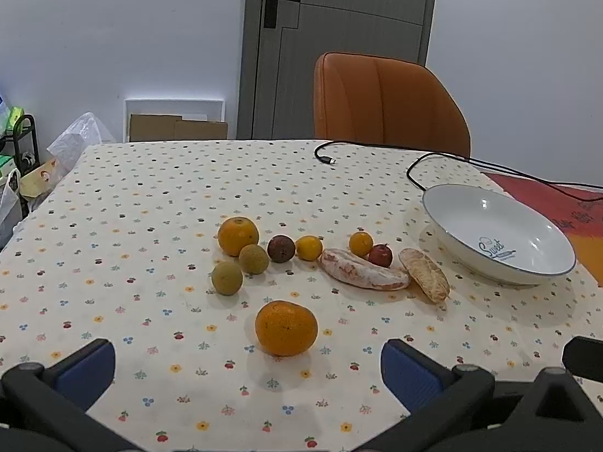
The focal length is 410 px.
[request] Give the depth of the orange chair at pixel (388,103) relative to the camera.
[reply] 34.3 in
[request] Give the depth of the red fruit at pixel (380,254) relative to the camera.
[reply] 15.1 in
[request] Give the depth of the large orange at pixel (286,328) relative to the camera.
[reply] 10.8 in
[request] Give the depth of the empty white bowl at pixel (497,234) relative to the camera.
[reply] 18.1 in
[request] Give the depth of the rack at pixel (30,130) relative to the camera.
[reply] 66.8 in
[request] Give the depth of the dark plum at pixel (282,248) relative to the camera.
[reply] 14.9 in
